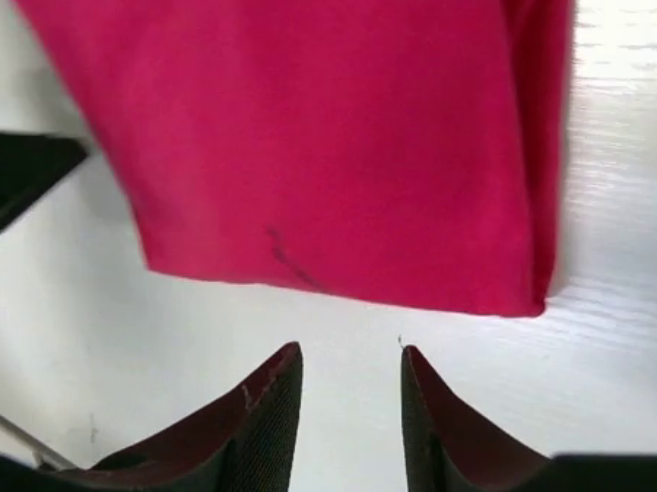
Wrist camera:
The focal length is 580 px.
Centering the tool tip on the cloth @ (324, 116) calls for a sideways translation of 13 mm left.
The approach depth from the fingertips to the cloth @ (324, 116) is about 108 mm.
